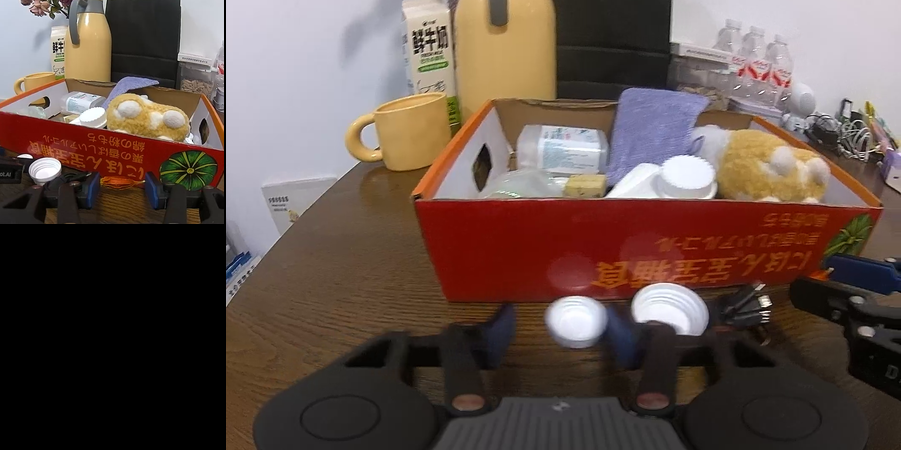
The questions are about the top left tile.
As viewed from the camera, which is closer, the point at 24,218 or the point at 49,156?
the point at 24,218

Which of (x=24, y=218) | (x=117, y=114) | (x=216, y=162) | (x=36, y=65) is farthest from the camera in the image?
(x=36, y=65)

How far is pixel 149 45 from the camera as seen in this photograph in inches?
20.33

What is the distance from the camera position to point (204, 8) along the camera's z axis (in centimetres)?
49.2

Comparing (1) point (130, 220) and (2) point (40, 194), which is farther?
(1) point (130, 220)

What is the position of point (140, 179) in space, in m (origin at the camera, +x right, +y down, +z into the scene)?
(0.030, 0.072, 0.181)

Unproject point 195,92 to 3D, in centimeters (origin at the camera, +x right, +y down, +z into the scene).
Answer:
(24.4, -6.5, 48.4)

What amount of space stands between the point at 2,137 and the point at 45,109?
12.5cm

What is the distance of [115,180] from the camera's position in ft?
0.615

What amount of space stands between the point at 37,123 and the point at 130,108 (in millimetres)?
110

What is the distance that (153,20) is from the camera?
48.5 centimetres

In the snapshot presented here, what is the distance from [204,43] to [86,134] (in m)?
0.569

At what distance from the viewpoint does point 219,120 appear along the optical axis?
0.672 feet

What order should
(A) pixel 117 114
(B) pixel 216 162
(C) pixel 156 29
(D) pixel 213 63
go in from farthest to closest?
1. (D) pixel 213 63
2. (C) pixel 156 29
3. (A) pixel 117 114
4. (B) pixel 216 162

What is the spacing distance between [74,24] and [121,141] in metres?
0.353

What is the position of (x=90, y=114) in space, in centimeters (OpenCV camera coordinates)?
(-2.9, 0.4, 24.0)

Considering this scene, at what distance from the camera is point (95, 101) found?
354mm

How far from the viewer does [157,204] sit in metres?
0.085

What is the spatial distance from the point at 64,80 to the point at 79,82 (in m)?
0.039

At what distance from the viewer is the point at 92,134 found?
178 millimetres

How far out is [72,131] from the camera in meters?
0.185

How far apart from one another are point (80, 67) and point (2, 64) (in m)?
0.843

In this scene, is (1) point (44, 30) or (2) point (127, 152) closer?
(2) point (127, 152)
